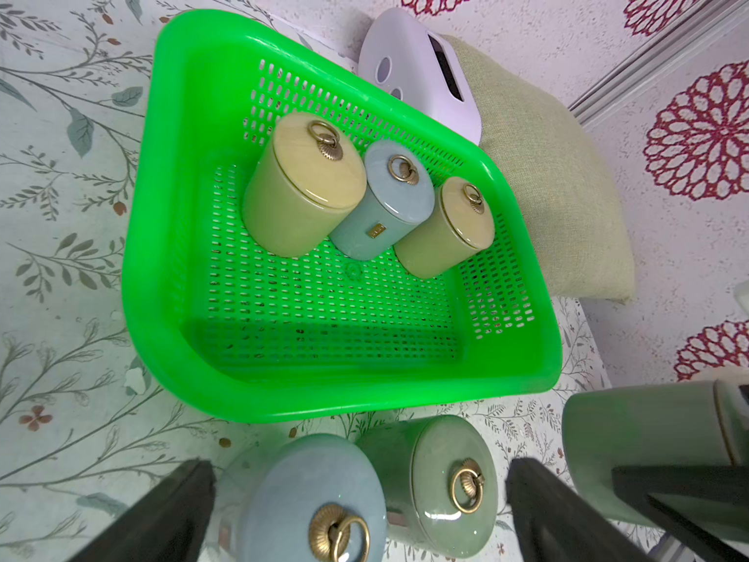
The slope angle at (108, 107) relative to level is 0 deg.
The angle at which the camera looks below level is 47 deg.
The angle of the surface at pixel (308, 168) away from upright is 74 deg.
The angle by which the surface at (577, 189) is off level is 9 deg.
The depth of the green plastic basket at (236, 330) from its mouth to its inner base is 9.6 centimeters.
